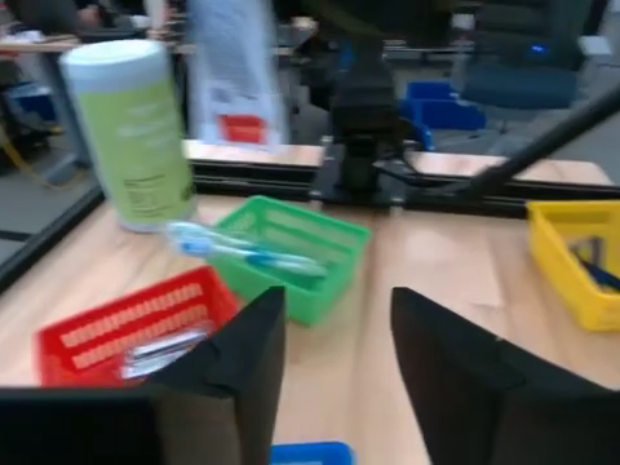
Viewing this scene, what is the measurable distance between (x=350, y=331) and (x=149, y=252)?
10.46 inches

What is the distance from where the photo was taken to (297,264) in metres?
0.437

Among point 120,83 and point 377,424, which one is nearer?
point 377,424

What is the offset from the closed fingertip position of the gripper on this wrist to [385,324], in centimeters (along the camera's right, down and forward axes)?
(6.4, 6.9, 29.3)

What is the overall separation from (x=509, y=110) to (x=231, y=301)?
7.532 ft

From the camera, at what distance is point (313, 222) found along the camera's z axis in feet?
1.530

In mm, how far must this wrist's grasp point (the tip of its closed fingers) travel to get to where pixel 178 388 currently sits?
57

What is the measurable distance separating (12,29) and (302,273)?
246.9 cm

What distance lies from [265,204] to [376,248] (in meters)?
0.141

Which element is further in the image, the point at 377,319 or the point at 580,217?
the point at 580,217

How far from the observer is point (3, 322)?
0.411m

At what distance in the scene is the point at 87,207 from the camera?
0.569 meters

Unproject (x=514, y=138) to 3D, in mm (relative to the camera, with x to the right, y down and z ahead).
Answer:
(1227, -561, 2522)

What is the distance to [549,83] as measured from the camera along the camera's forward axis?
2.157 metres

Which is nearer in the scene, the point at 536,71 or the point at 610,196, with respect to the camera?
the point at 610,196

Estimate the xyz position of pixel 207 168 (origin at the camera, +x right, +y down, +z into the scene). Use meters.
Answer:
(-0.160, -0.099, 0.647)

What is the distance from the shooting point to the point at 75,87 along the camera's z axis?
43.4cm

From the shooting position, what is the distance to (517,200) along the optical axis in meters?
0.545

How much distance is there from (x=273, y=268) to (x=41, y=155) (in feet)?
9.746

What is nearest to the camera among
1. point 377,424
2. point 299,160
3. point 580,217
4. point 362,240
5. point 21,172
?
point 377,424

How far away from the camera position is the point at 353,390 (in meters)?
0.343

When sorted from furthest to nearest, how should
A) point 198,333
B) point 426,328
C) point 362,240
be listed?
point 362,240 > point 198,333 > point 426,328

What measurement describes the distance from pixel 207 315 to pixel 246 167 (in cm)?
29.7

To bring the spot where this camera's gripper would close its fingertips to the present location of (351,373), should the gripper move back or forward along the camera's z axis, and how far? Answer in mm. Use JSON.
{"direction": "forward", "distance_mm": 248}

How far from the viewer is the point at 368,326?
0.401m

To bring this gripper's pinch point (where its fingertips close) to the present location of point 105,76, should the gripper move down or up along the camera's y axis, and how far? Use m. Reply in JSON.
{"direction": "up", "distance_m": 0.179}

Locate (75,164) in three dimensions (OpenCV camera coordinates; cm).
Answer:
(-150.5, -43.5, 264.4)
